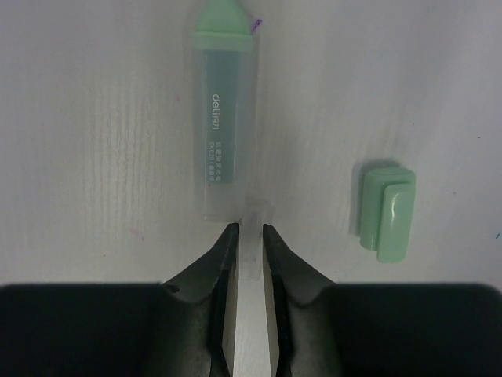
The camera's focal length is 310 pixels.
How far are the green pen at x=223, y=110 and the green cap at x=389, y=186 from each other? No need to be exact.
~8 centimeters
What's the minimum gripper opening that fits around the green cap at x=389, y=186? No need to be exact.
~2 centimeters
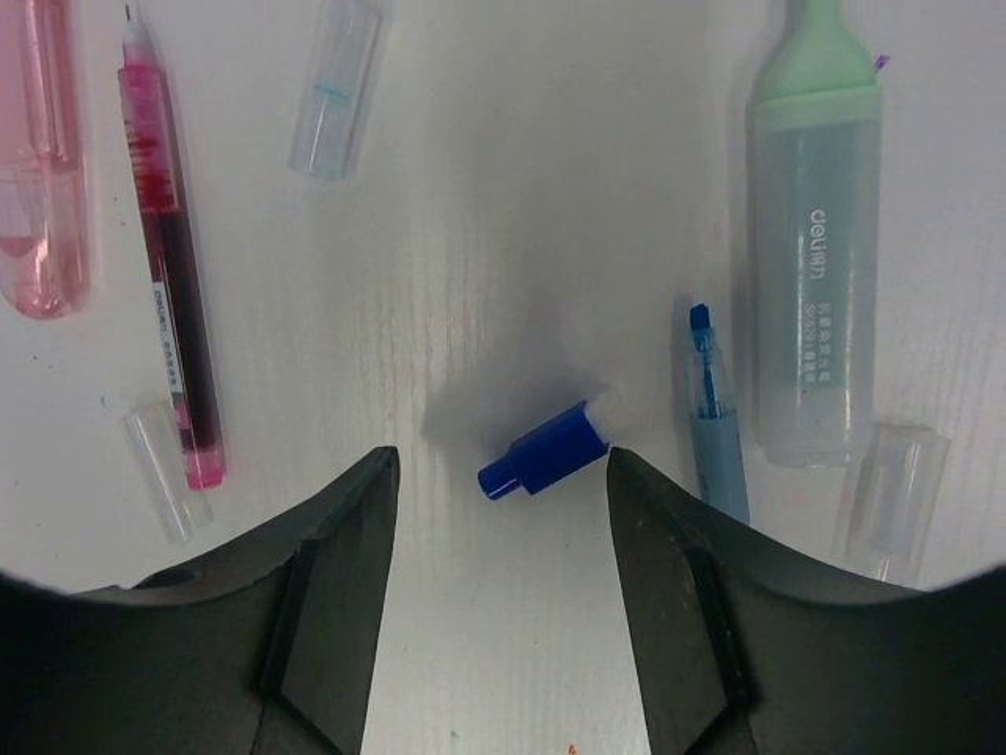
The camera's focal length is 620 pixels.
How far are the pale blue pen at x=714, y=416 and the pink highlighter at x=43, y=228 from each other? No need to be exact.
~18 centimeters
